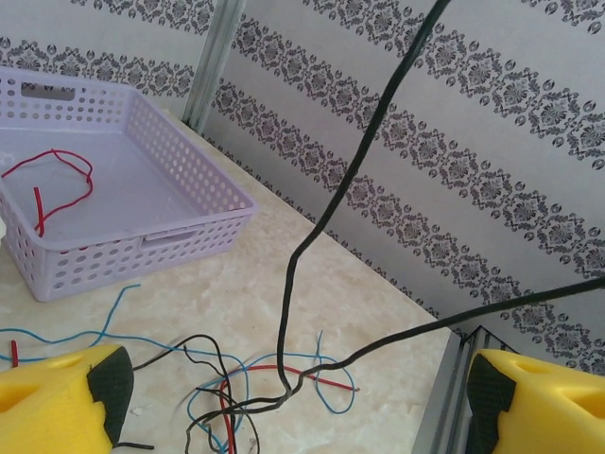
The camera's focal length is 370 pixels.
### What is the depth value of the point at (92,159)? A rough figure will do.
around 53 cm

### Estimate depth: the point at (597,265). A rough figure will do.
around 54 cm

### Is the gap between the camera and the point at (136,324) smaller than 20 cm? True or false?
false

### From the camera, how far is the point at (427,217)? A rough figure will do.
around 65 cm

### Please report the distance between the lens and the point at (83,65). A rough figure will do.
around 59 cm

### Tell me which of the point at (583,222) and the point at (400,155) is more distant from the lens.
the point at (400,155)

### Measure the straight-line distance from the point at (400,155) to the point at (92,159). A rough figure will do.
around 49 cm

